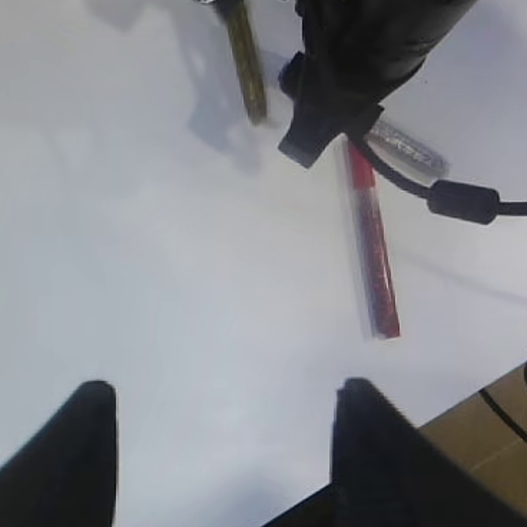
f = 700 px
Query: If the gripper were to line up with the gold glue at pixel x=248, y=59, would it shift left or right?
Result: Should be right.
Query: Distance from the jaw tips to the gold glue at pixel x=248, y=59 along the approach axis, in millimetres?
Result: Something like 352 millimetres.
